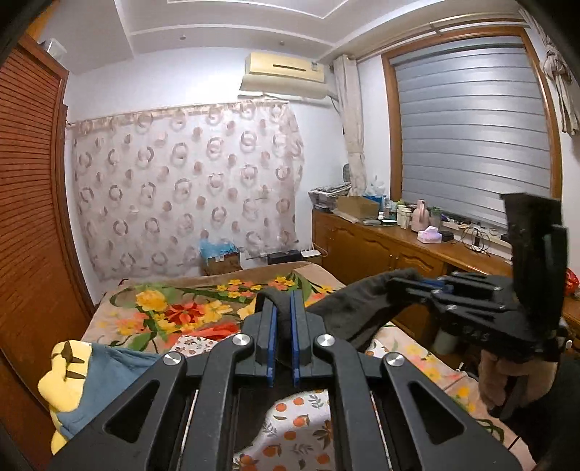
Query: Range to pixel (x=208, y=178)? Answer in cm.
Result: 184.4
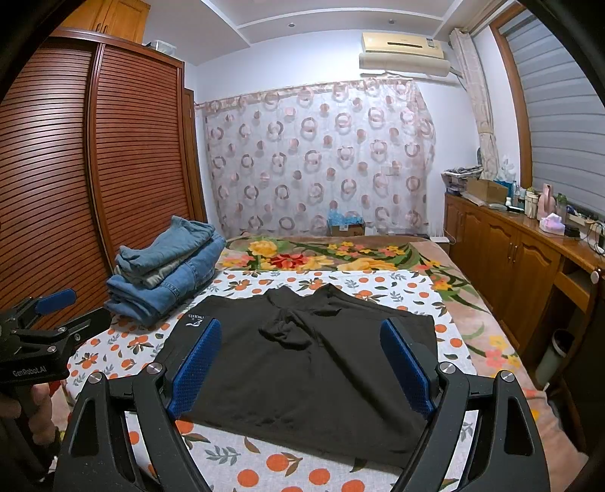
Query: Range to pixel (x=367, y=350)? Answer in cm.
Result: 25.8
